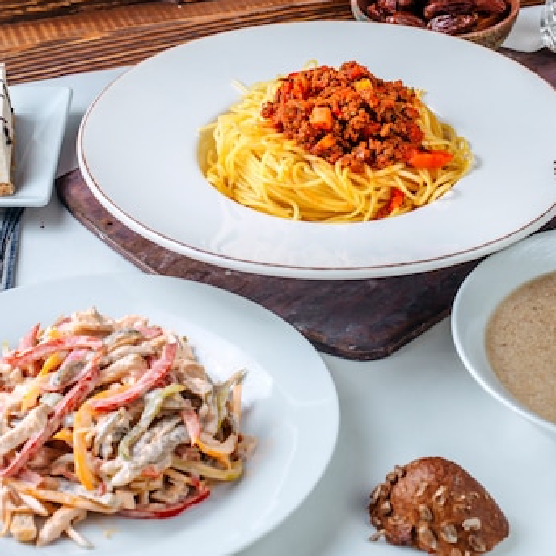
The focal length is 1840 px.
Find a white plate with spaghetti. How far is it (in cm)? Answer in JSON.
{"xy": [267, 244], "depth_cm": 99.4}
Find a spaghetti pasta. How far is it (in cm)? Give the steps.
Position in the image: (333, 147)
Opposite edges: (210, 144), (469, 151)
Size in the image = sqrt((469 - 210)^2 + (151 - 144)^2) = 259 px
Physical size: about 15.3 cm
Depth = focal length * physical size / size in the image = 1840 * 15.3 / 259 = 108.7 cm
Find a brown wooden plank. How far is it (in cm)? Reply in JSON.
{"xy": [118, 33], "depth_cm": 132.1}
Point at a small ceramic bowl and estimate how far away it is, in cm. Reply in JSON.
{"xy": [475, 36], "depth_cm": 123.4}
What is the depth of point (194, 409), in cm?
91.5
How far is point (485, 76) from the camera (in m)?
1.152
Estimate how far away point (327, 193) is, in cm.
109.1
